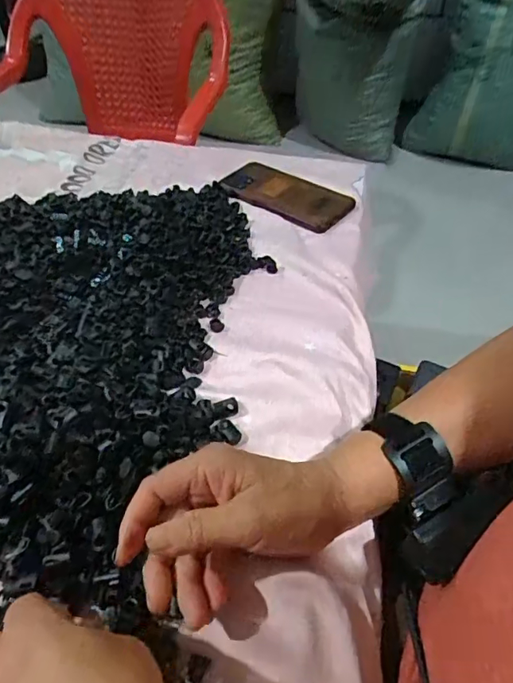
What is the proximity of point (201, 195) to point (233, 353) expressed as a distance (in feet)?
0.79

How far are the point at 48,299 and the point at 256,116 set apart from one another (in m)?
1.62

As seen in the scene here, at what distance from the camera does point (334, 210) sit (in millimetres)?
588

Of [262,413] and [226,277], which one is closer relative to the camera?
[262,413]

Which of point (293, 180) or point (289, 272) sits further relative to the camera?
point (293, 180)

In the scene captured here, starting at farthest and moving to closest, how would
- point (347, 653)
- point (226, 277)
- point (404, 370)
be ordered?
1. point (404, 370)
2. point (226, 277)
3. point (347, 653)

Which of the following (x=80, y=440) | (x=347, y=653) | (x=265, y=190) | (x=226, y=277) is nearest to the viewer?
(x=347, y=653)

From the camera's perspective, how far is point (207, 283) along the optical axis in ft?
1.62

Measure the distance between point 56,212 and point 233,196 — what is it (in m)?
0.21

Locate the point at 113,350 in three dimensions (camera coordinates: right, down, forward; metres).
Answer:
(-0.120, 0.007, 0.419)

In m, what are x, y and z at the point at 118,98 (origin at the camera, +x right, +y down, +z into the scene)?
(-0.298, -0.523, 1.075)

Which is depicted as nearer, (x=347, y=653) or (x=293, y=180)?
(x=347, y=653)

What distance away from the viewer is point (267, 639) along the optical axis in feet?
0.95

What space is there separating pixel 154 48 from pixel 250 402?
35.45 inches

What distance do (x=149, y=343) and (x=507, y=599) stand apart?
0.30 meters

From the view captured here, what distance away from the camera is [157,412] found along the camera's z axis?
374mm

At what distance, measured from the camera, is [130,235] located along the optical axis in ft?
1.67

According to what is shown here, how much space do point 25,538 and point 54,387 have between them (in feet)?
0.34

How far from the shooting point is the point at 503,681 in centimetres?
23.1

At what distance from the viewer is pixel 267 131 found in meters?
2.02

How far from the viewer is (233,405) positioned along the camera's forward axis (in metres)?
0.39

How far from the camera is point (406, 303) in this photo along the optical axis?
1.96 metres

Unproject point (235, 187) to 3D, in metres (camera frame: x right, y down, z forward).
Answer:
(-0.027, -0.193, 0.626)
